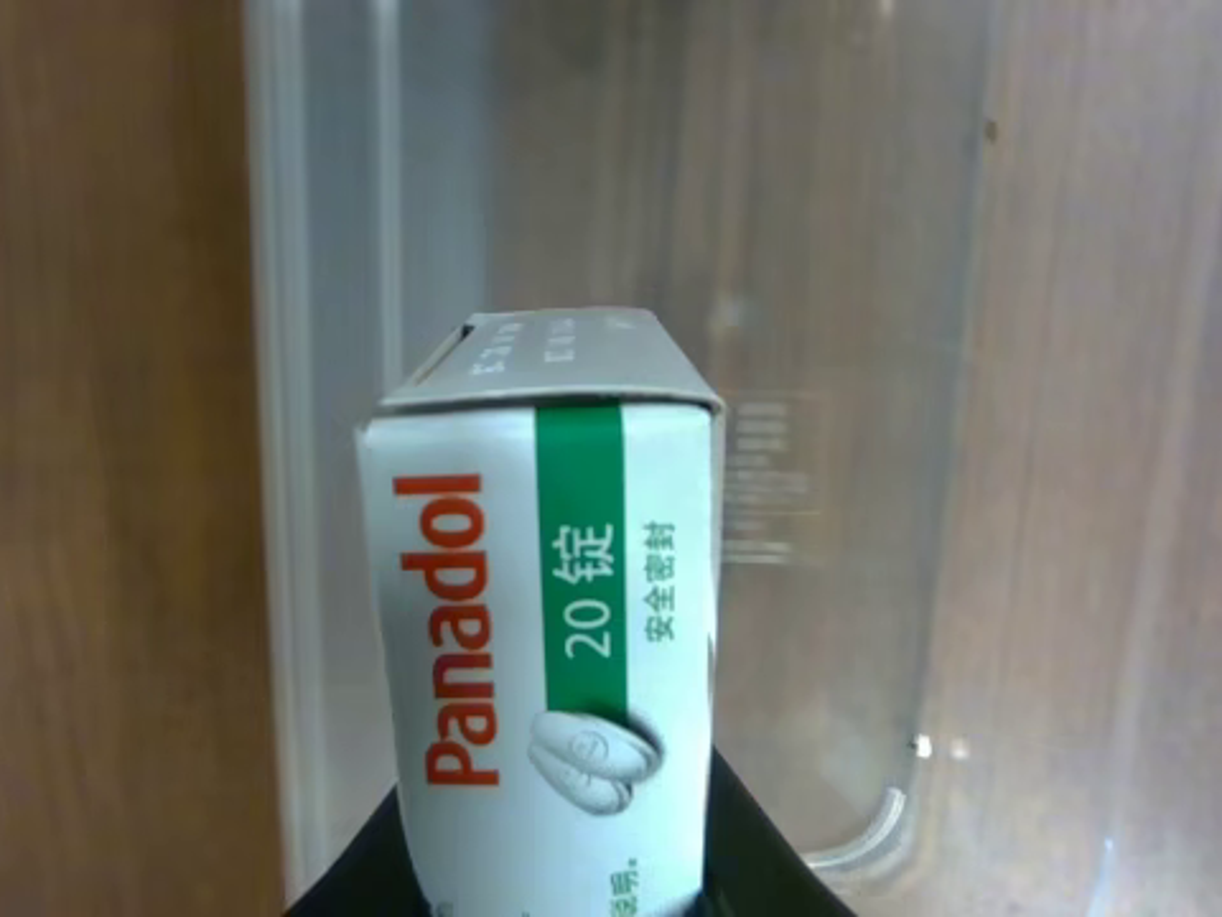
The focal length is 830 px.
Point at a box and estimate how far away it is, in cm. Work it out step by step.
Location: (535, 612)
Endpoints: (378, 612), (716, 612)
Size in the image = 716 - 378 = 338 px
Actual size ~ 2.3 cm
Depth = focal length * actual size / size in the image = 830 * 2.3 / 338 = 5.6 cm
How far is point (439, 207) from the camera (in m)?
0.196
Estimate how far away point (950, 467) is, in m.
0.197
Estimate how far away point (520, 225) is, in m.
0.196
